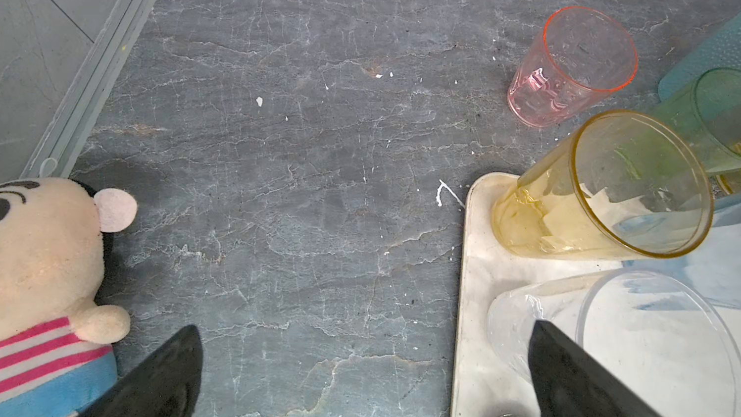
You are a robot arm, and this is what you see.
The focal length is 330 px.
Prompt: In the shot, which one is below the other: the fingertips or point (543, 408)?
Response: point (543, 408)

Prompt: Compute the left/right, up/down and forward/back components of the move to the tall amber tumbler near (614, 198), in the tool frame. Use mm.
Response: 179 mm right, 44 mm down and 141 mm forward

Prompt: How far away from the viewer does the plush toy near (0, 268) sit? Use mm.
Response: 201 mm

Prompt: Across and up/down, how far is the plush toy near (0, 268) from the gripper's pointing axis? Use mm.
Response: 223 mm left and 58 mm down

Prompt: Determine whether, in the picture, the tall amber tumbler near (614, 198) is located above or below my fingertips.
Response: above

